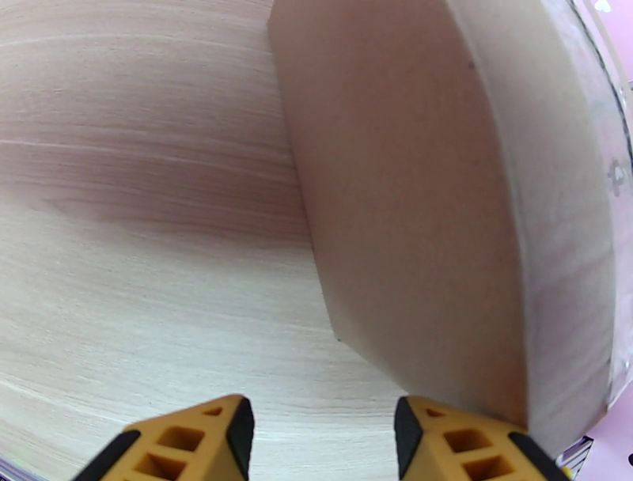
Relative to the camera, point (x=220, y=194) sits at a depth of 0.19 metres.
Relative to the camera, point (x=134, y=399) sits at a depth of 0.17 metres.
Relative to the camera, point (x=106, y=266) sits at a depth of 0.17 metres.
